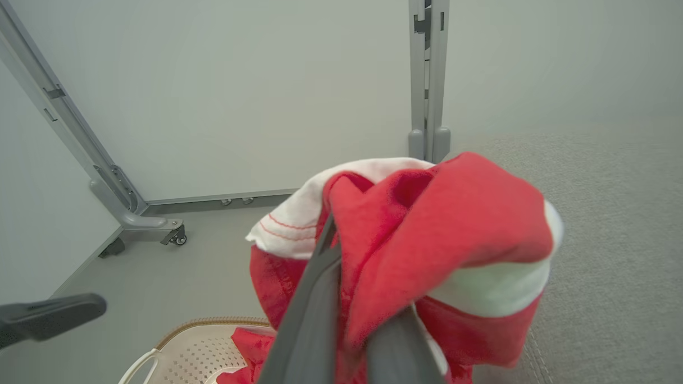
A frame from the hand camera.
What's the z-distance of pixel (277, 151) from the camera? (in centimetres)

81.4 centimeters

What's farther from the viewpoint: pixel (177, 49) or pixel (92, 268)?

pixel (92, 268)

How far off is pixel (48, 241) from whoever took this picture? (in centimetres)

67.4 centimeters

